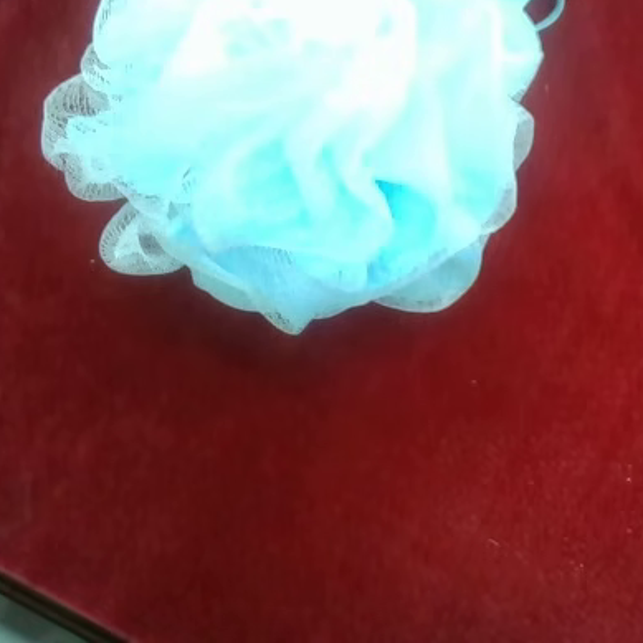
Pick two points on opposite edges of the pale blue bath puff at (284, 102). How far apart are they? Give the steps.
Physical span: about 13.6 cm
Edges: (93, 22), (518, 201)
Apparent span = sqrt((518 - 93)^2 + (201 - 22)^2) = 461 px
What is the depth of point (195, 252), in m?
0.288
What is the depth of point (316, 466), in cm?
33.5
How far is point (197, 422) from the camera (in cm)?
34.4
